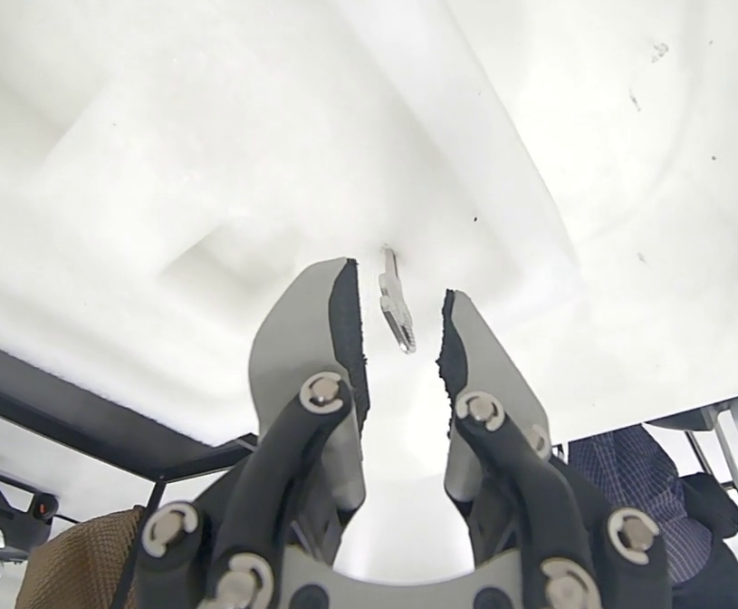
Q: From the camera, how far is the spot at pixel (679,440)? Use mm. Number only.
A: 965
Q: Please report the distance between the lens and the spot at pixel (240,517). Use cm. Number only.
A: 7.1
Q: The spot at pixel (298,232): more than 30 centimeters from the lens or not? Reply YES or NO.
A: NO
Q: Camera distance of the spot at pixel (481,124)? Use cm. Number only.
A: 10.1
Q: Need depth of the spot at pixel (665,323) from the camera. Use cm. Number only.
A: 20.7
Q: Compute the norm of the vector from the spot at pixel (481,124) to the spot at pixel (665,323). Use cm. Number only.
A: 17.2
